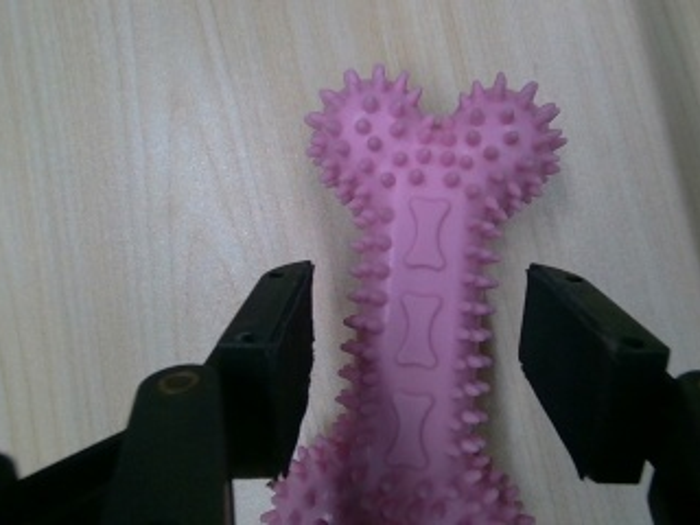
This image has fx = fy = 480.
point column 504, row 331 distance from viewpoint: 0.125 m
the spiked bone-shaped dog toy near column 418, row 318 to point column 106, row 274 straight line: 0.092 m
estimated 3D distance, point column 333, row 38 to point column 655, row 302: 0.115 m
the spiked bone-shaped dog toy near column 418, row 318 camera range: 0.100 m
point column 106, row 274 depth estimate: 0.137 m
measured distance point column 526, row 73 to point column 504, row 331: 0.072 m
3D dist point column 224, row 29 to point column 600, row 49: 0.107 m
point column 224, row 29 depth estimate: 0.139 m
